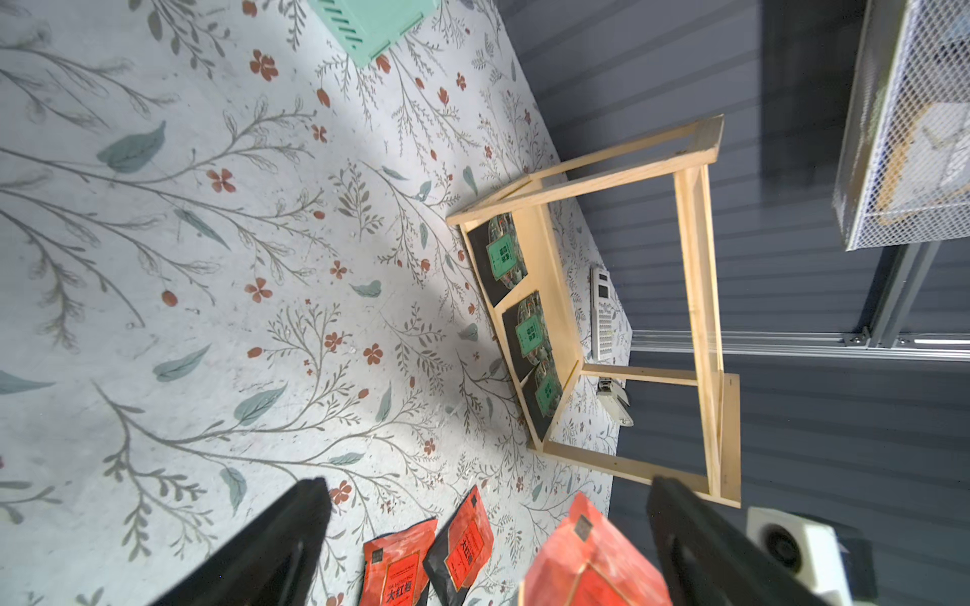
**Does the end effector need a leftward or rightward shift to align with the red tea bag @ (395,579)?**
left

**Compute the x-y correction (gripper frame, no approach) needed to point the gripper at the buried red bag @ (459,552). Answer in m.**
left by 0.024 meters, down by 0.275 meters

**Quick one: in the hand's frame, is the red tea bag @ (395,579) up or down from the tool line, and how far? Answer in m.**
down by 0.229 meters

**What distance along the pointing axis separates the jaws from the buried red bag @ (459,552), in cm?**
13.6 centimeters

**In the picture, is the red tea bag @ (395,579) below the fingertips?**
yes

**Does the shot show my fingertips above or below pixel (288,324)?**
below

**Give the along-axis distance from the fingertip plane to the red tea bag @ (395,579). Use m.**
0.091 meters

